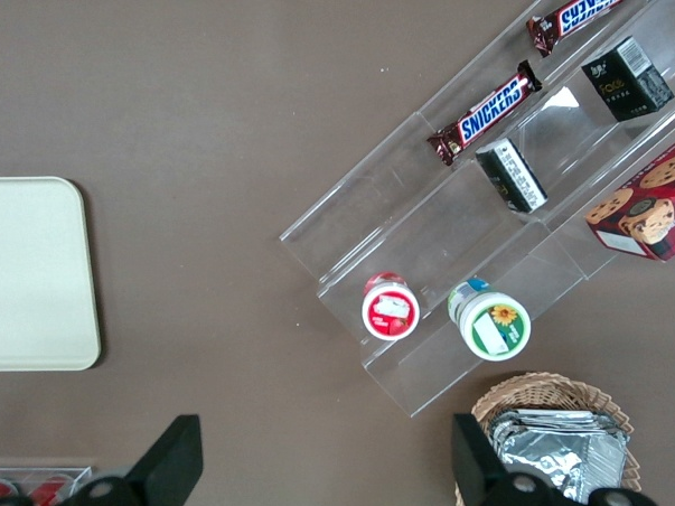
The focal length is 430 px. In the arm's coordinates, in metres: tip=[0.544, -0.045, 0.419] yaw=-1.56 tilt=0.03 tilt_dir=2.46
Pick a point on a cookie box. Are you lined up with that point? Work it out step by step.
Cookie box: at (649, 218)
Where the gripper would land: (356, 260)
Gap right in the image: about 0.235 m
Gap up in the image: about 0.057 m
Image right, in the arm's axes = (cos(yaw), sin(yaw)) = (cos(-1.56), sin(-1.56)) = (0.011, -1.000)
Image up, in the arm's axes = (-sin(yaw), cos(yaw)) = (1.000, 0.011)
Move = gap right * image right + gap up * image up = 0.235 * (0.011, -1.000) + 0.057 * (1.000, 0.011) = (0.060, -0.234) m
Goal = tip + move = (0.544, -0.045) + (0.060, -0.234) = (0.604, -0.279) m
Distance to move = sqrt(0.060^2 + (-0.234)^2) = 0.242 m
Lined up (within 0.02 m)? 0.242 >= 0.02, so no
